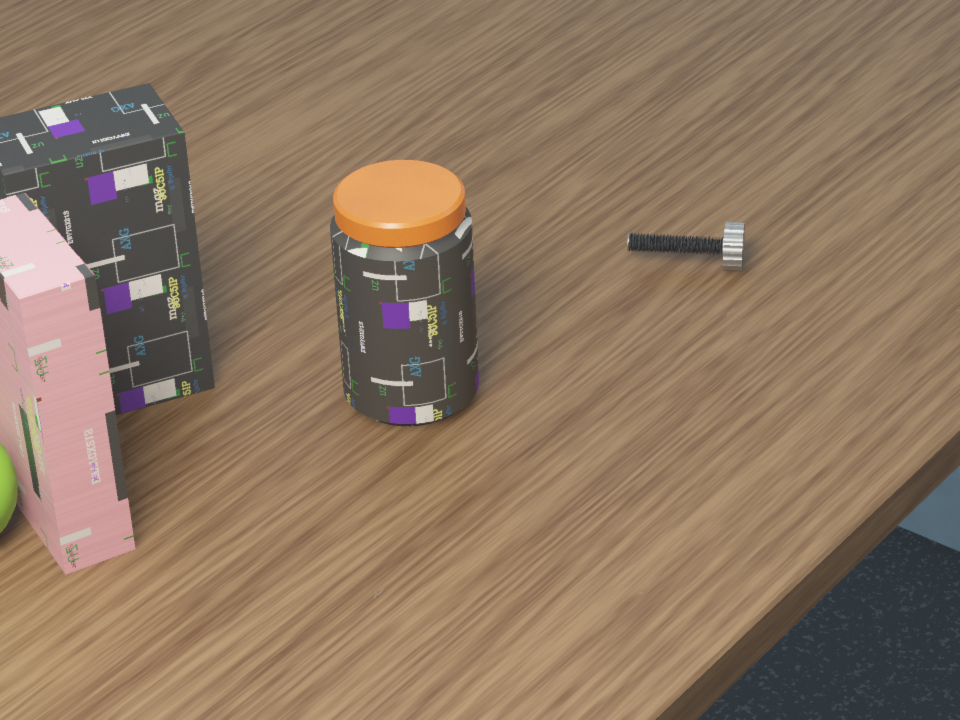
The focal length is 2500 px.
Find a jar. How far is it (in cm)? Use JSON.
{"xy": [405, 292], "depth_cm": 130.9}
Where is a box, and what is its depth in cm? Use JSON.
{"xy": [58, 394], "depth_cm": 121.2}
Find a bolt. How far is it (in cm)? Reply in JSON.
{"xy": [697, 244], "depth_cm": 147.8}
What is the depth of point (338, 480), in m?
1.33
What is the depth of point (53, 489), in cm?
123.9
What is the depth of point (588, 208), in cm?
154.8
